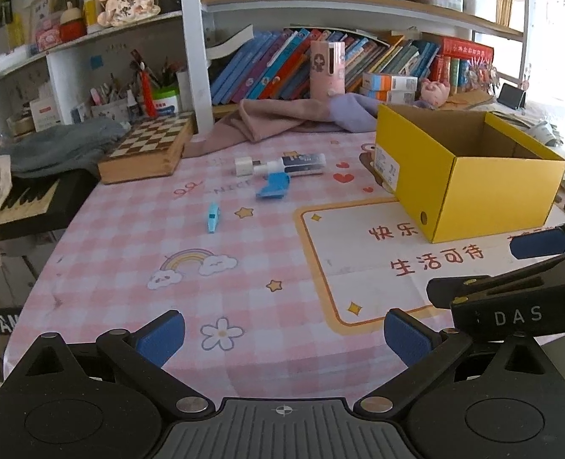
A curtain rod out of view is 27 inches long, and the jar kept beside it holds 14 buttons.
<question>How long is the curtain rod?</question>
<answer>27 inches</answer>
<question>Estimate how far from the lens the wooden chess box located at (145, 152) is. In m, please.</question>
<answer>0.521m</answer>
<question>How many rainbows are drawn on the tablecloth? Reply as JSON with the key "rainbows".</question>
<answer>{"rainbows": 1}</answer>
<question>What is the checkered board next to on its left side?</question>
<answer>The checkered board is next to a dark grey cloth.</answer>
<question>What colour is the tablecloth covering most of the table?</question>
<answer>Pink and white</answer>
